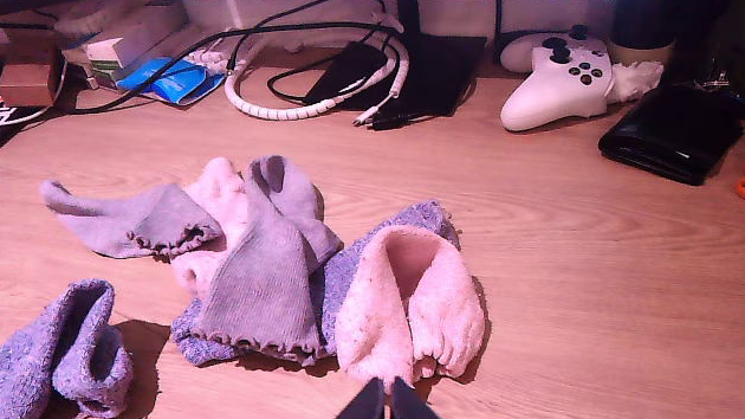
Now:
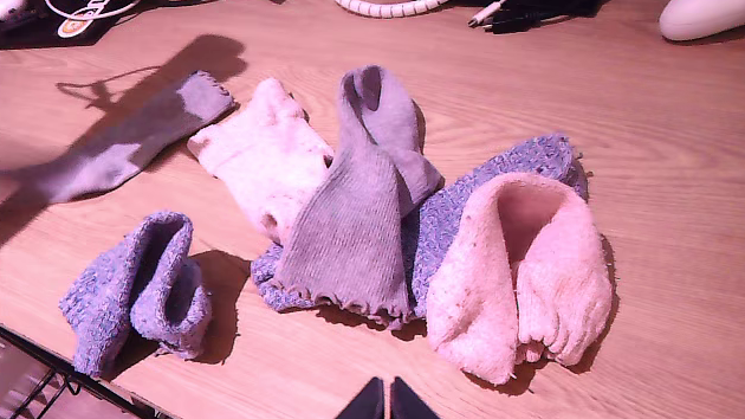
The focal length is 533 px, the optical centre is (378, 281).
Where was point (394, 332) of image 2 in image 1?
[308, 368]
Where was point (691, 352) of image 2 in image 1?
[549, 356]
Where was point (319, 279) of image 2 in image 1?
[238, 326]
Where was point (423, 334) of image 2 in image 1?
[335, 368]
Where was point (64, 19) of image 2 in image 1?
out of view
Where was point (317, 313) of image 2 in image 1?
[236, 363]
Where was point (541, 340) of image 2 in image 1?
[431, 354]
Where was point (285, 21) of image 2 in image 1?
[191, 124]
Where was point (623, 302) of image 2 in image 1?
[494, 325]
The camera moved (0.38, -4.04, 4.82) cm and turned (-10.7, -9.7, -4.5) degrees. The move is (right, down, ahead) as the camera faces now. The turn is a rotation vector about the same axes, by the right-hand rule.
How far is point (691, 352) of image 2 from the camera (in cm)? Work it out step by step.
In image 1: (549, 356)
Lens distortion: small
Without the rotation = (549, 356) rotated by (10.7, 9.7, 4.5) degrees = (650, 275)
Shift in y = 275 − 352 = -77 px
Pixels from centre = 275 − 281 = -6 px
Depth = (focal length × move down − pixels from centre × move ahead) / shift = (533 × (-4.04) − (-6) × 4.82) / (-77) = (-2153.32 − (-28.92)) / (-77) = -2124.4 / (-77) = 27.6 cm
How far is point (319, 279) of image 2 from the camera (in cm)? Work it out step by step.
In image 1: (238, 326)
Lens distortion: small
Without the rotation = (238, 326) rotated by (10.7, 9.7, 4.5) degrees = (332, 219)
Shift in y = 219 − 279 = -60 px
Pixels from centre = 219 − 281 = -62 px
Depth = (focal length × move down − pixels from centre × move ahead) / shift = (533 × (-4.04) − (-62) × 4.82) / (-60) = (-2153.32 − (-298.84)) / (-60) = -1854.48 / (-60) = 30.9 cm
